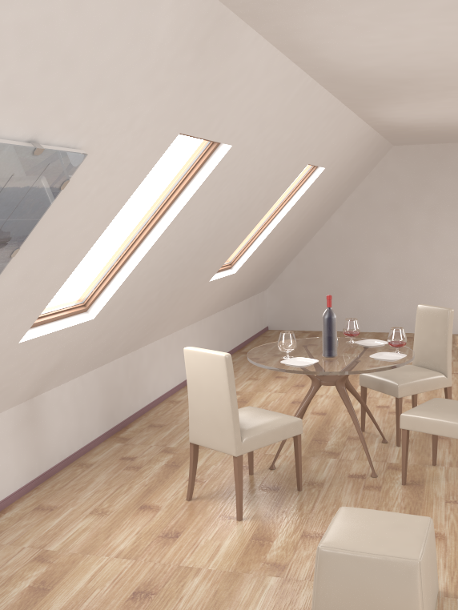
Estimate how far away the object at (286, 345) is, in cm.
497.9
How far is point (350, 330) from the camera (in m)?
5.41
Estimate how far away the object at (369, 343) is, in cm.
535.6
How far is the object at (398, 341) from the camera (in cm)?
503.4
